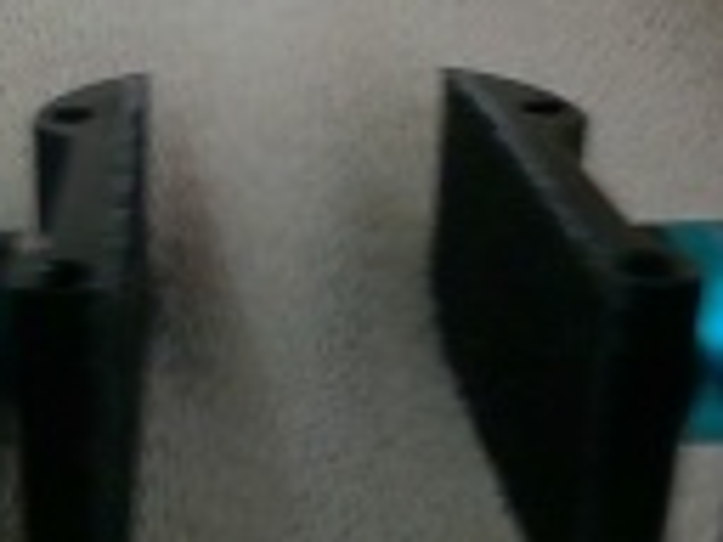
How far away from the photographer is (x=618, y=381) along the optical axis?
0.08 metres

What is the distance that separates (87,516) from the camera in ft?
0.26

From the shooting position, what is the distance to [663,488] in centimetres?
8.5

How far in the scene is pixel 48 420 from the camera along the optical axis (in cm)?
7.7

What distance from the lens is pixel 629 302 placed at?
81 mm

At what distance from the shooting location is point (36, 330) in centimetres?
7.4
